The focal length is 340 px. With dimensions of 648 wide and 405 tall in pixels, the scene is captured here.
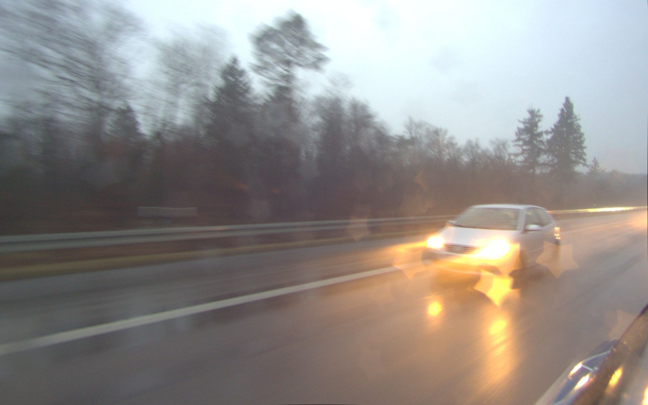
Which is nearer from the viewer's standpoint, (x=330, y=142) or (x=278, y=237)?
(x=278, y=237)

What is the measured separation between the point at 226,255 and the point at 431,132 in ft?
226

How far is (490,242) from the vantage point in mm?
6203

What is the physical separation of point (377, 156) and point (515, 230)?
1515 inches

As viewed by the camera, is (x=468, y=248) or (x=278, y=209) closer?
(x=468, y=248)

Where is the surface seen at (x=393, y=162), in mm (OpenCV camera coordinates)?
(10916, -5191, 49583)

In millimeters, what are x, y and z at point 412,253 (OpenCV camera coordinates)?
(2604, 1496, 9406)

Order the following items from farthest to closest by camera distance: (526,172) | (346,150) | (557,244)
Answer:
(526,172) > (346,150) > (557,244)

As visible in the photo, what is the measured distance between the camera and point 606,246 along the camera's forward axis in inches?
405

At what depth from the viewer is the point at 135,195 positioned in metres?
28.2

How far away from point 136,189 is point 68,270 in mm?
22913

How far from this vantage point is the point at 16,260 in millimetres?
9966

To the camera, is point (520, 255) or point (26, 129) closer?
point (520, 255)

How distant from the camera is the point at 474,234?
6591mm

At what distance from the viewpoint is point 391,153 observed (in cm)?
4619

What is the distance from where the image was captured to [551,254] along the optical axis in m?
7.27

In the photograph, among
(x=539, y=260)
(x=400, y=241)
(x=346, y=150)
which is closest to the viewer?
(x=539, y=260)

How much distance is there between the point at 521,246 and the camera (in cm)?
619

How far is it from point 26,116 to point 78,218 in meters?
12.5

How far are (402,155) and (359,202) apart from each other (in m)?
18.3

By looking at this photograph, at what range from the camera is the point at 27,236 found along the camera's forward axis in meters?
6.76

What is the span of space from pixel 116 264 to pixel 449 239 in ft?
24.5

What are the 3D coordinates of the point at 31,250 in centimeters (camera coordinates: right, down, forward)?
(-585, 102, 680)
